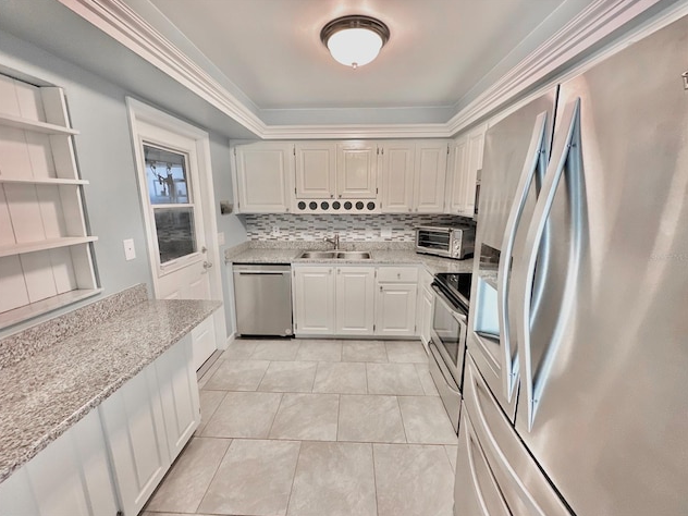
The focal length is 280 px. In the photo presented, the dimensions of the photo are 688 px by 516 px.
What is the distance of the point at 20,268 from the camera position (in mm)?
1190

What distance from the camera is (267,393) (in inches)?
91.0

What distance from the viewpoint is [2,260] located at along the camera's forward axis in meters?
1.13

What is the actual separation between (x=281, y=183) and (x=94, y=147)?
5.91 ft

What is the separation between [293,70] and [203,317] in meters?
1.92

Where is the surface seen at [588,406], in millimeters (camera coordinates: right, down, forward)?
(500, 304, 582)

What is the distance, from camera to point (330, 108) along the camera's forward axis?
307 centimetres

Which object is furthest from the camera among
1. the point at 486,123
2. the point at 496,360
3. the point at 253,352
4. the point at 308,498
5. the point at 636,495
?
the point at 253,352

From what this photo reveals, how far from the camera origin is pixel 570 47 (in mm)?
1323

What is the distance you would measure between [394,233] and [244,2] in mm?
2583

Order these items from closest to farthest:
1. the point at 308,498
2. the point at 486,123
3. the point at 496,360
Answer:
the point at 496,360 → the point at 308,498 → the point at 486,123

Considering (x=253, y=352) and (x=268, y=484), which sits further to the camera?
(x=253, y=352)

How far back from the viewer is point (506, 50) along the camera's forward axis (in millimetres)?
1882

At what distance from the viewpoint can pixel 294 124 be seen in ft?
10.1

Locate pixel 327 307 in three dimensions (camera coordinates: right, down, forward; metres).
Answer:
(-0.19, 0.54, 3.11)

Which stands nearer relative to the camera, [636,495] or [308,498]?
[636,495]

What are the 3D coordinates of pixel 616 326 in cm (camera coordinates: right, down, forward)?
(50, 13, 52)

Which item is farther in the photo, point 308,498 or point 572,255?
point 308,498

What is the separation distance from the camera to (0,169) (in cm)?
112

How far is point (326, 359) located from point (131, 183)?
213 centimetres

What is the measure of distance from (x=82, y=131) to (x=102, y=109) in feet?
0.69

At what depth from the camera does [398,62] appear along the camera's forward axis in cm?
206

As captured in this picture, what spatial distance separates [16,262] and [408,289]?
280 cm
